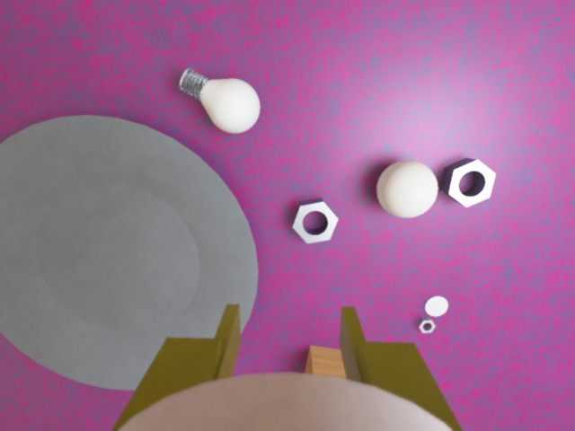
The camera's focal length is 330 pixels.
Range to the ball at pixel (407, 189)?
0.231 metres
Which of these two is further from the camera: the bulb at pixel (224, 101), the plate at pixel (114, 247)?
the plate
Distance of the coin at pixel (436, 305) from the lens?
0.300 metres
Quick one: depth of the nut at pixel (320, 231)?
0.274 metres
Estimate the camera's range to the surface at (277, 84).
0.252 metres
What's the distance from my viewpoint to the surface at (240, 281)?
0.281 metres
